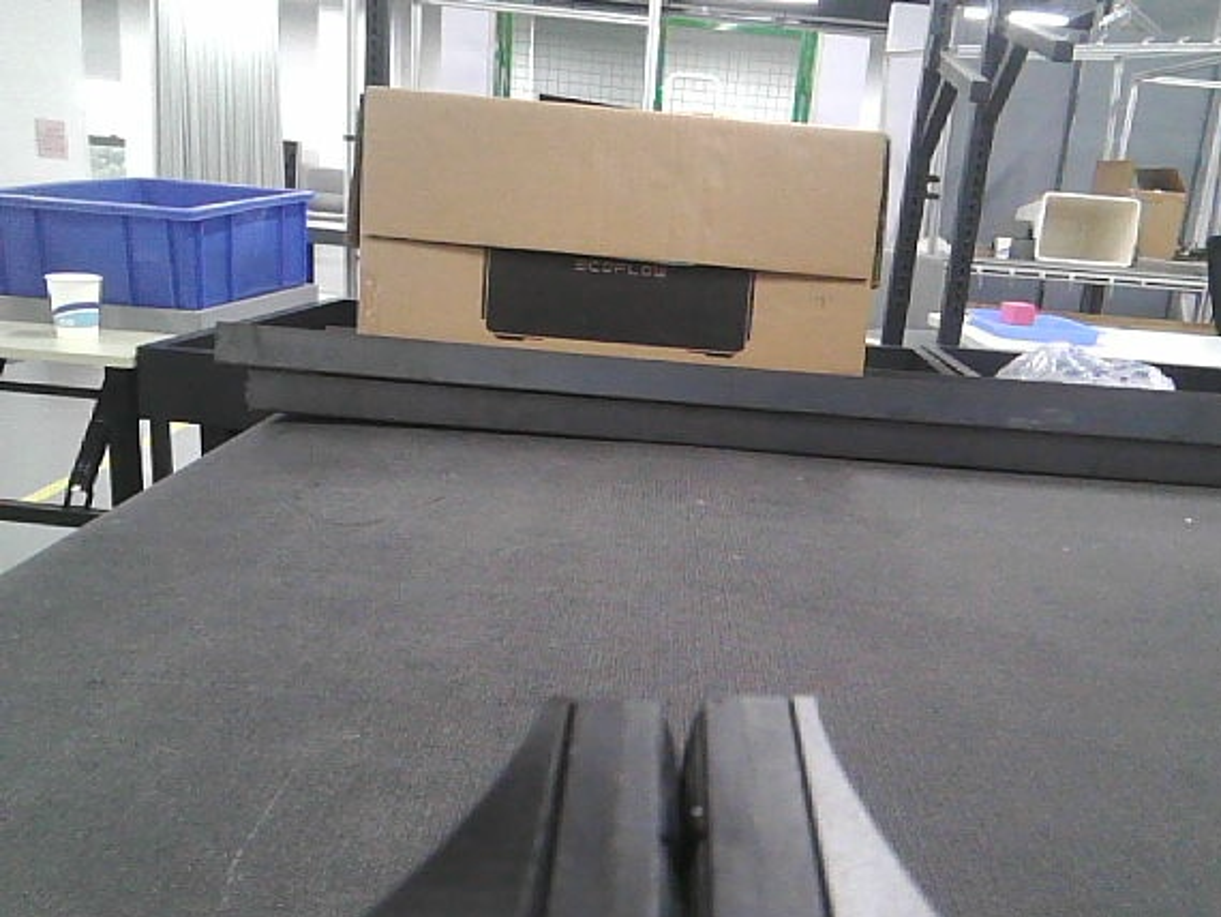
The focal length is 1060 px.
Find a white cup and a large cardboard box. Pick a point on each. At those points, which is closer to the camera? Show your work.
White cup: pixel (76, 301), depth ≈ 139.3 cm
Large cardboard box: pixel (624, 238), depth ≈ 92.4 cm
Comparison: 92.4 < 139.3
Closer to the camera: large cardboard box
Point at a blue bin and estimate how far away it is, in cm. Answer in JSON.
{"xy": [151, 238], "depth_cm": 143.9}
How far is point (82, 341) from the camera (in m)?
1.373
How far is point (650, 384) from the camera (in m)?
0.925
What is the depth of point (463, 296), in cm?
93.3
